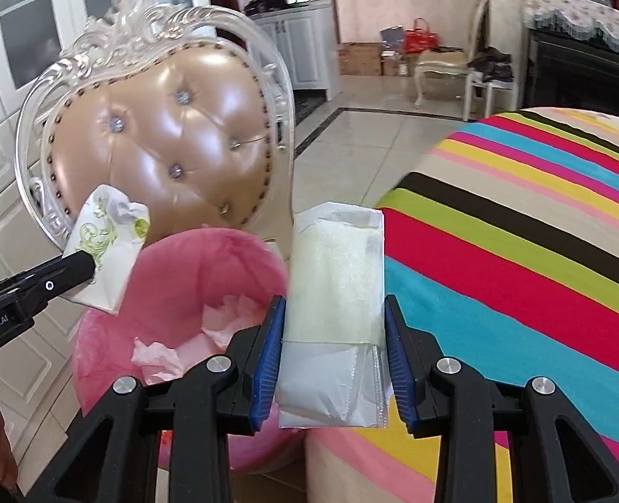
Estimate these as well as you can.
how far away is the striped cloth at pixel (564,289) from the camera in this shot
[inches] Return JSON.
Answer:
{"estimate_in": 9.4}
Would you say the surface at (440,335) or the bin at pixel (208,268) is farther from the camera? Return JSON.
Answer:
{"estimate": "bin at pixel (208,268)"}
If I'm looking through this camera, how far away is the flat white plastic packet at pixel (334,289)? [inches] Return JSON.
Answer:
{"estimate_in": 4.6}
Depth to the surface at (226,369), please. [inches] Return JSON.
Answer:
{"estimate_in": 3.1}
